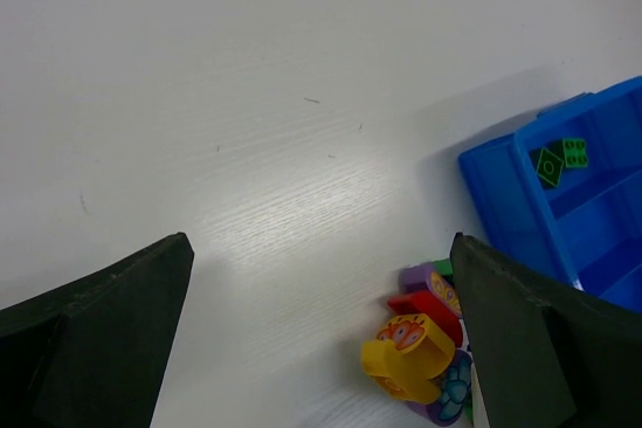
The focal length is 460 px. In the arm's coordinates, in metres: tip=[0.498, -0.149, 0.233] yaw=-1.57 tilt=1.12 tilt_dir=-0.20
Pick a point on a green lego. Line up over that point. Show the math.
Green lego: pixel (571, 149)
Spot straight below the gripper: (222, 267)
Offset right in the picture ≈ 0.348 m
Offset up in the picture ≈ 0.121 m
Picture right, in the arm's axes = (cos(yaw), sin(yaw)) = (cos(-1.57), sin(-1.57)) = (0.001, -1.000)
Picture up, in the arm's axes = (-sin(yaw), cos(yaw)) = (1.000, 0.001)
Move = offset right * picture right + offset up * picture up = 0.348 * (0.001, -1.000) + 0.121 * (1.000, 0.001) = (0.121, -0.348) m
New position = tip + move = (0.498, -0.149) + (0.121, -0.348) = (0.619, -0.497) m
Distance to move = sqrt(0.121^2 + (-0.348)^2) = 0.368 m
Lined up before moving (within 0.02 m)? 0.368 >= 0.02, so no
